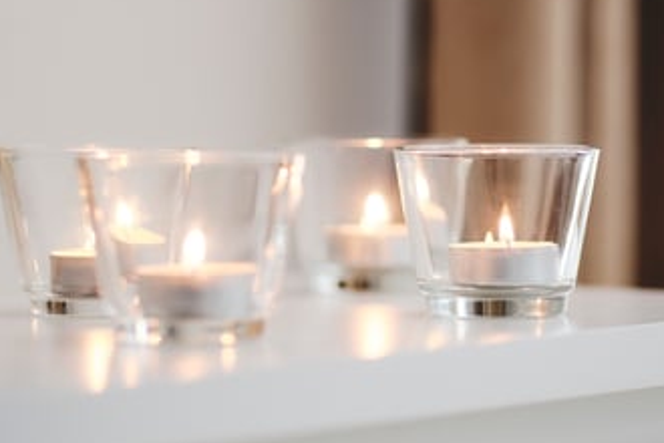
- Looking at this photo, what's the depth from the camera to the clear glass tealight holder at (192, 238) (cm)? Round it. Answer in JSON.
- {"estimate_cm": 81}
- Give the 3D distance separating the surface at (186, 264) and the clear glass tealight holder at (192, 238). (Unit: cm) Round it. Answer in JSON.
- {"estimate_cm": 1}
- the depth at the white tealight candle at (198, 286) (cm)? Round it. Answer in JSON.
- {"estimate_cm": 80}
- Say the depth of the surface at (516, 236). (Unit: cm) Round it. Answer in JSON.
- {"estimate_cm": 90}
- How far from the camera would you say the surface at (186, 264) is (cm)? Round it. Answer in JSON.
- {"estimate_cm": 81}
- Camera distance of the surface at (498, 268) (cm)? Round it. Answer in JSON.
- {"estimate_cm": 88}
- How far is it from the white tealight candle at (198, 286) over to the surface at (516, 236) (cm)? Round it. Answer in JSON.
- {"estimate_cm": 14}
